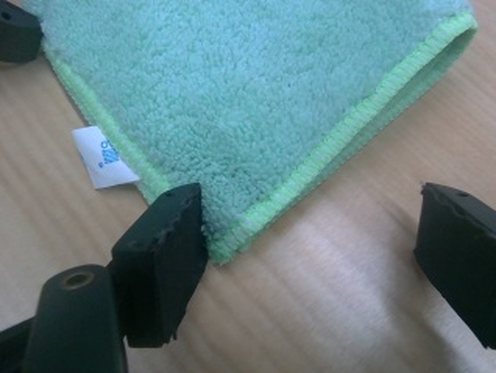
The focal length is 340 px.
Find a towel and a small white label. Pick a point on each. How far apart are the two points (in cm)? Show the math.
Towel: pixel (237, 92), depth ≈ 11.2 cm
Small white label: pixel (111, 174), depth ≈ 11.2 cm
Gap across the image ≈ 5.0 cm
Depth gap = 11.2 - 11.2 = 0.0 cm
Total distance = √(gap across the image² + depth gap²) = √(5.0² + 0.0²) = 5.0 cm
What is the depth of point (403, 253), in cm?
10.4
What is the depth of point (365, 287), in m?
0.100
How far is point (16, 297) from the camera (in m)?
0.099
